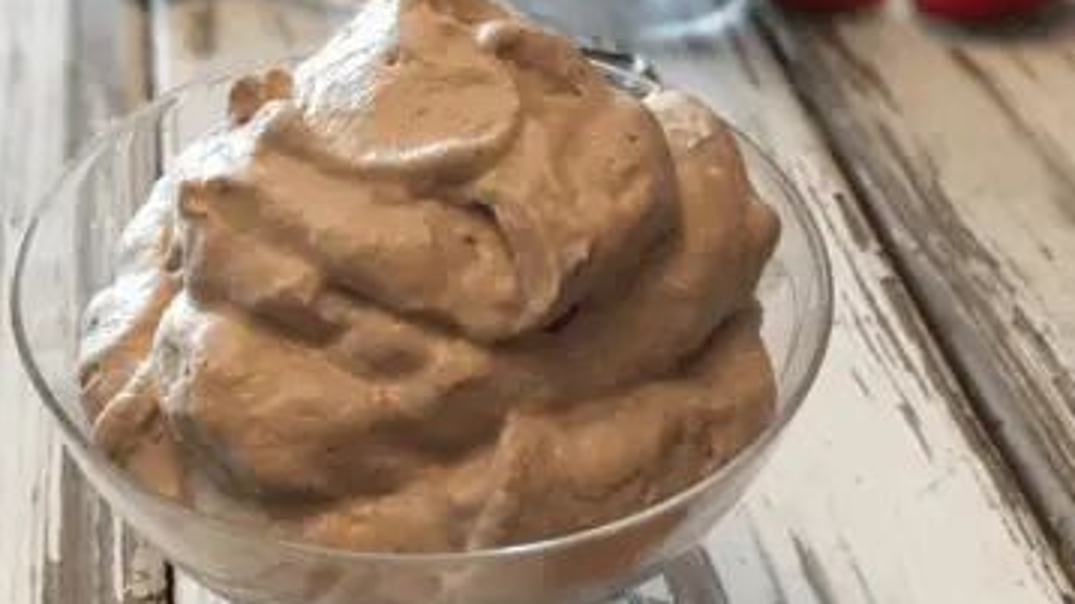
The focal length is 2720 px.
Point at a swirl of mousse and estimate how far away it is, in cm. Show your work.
Pixel: (436, 295)
Opposite edges: (82, 350), (773, 241)
Size in the image = sqrt((773 - 82)^2 + (350 - 241)^2) = 700 px
True size ≈ 7.5 cm
Depth = focal length * true size / size in the image = 2720 * 7.5 / 700 = 29.1 cm
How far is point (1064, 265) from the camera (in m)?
0.401
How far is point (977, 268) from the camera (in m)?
0.400
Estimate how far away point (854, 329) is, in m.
0.390
